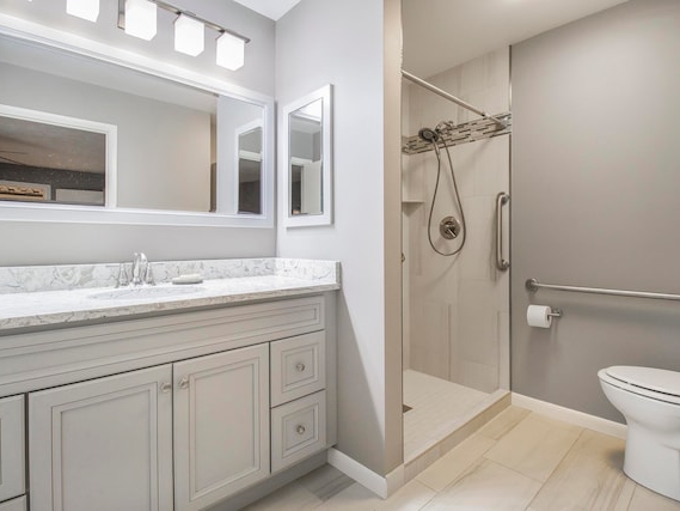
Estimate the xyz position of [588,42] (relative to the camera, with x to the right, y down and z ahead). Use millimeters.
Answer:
(1417, -1215, 2026)

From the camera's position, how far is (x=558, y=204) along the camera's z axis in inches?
84.5

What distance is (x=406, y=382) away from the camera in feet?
8.83

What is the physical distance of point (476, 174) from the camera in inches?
98.3

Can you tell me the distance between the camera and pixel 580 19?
6.72 feet

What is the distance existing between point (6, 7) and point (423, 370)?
3126mm

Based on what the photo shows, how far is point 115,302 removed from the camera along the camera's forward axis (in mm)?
1090

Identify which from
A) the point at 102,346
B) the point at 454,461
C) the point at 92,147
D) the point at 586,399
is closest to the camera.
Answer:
the point at 102,346

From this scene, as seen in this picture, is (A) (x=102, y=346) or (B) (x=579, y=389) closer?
(A) (x=102, y=346)

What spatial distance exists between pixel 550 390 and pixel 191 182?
2.45 m

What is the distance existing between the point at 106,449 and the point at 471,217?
7.85ft

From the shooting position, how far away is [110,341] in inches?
41.3

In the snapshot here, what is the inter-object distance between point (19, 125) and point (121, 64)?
0.50m

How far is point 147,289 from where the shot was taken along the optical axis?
1471 millimetres

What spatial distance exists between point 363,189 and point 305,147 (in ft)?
1.65

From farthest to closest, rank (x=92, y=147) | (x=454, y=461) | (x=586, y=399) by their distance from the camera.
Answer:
(x=586, y=399) > (x=454, y=461) > (x=92, y=147)

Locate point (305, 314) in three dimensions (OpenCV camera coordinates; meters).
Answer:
(-0.16, 0.26, 1.56)

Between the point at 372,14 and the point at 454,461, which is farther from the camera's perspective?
the point at 454,461

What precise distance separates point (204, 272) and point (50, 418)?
0.93m

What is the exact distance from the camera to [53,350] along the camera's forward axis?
0.95m

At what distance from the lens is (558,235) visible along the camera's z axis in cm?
215

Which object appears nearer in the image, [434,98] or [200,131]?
[200,131]

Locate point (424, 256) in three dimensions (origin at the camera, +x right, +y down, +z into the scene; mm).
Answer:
(677, 10, 2807)
